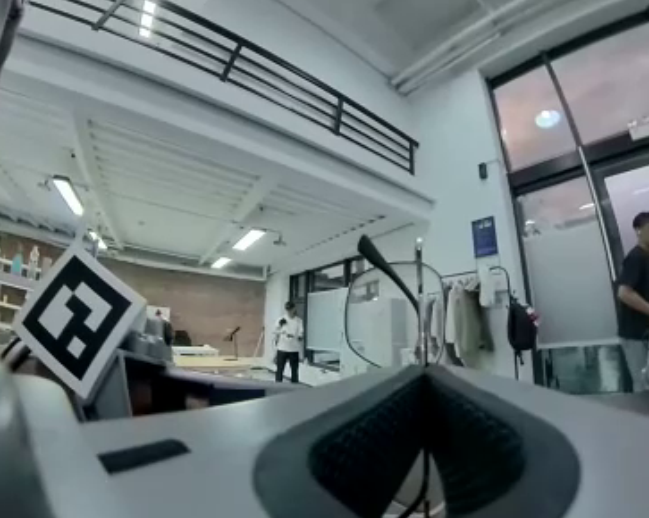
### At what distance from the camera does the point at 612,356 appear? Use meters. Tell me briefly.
About 1.44m from the camera.

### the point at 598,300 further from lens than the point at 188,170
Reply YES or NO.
NO

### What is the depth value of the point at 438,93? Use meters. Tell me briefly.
Close to 3.39m.

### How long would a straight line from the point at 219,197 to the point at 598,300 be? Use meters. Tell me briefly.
Approximately 4.52m.

